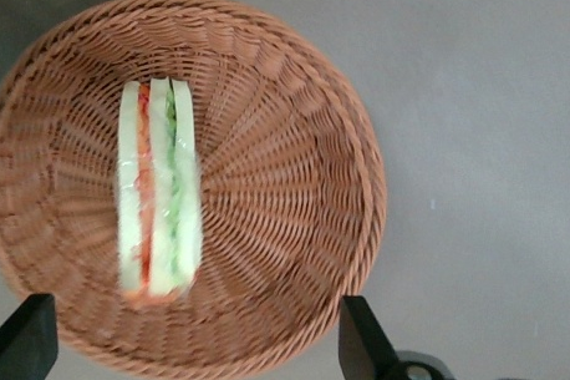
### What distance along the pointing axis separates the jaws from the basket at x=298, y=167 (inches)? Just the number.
8.3

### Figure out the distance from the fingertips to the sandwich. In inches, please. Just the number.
5.7

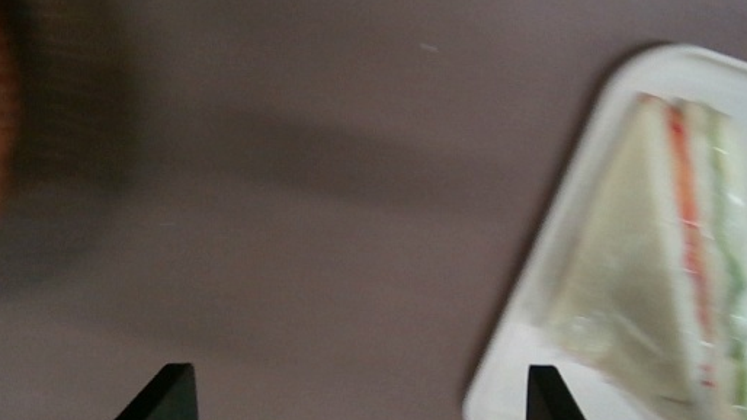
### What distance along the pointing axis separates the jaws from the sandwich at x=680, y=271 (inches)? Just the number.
4.8

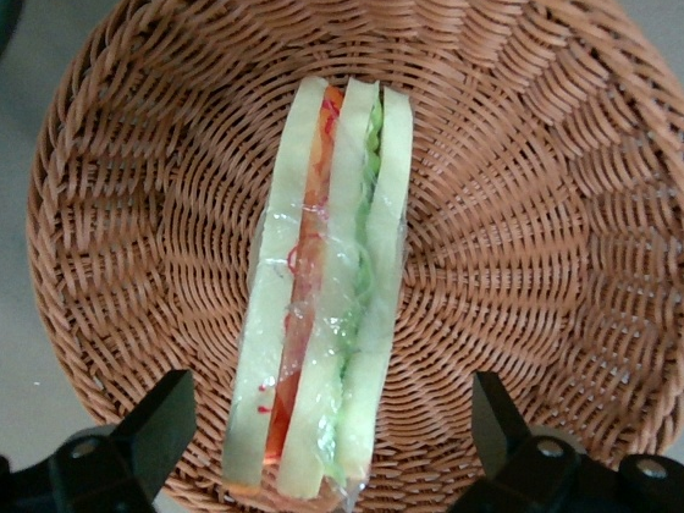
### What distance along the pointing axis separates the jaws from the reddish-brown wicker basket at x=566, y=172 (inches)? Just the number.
2.5

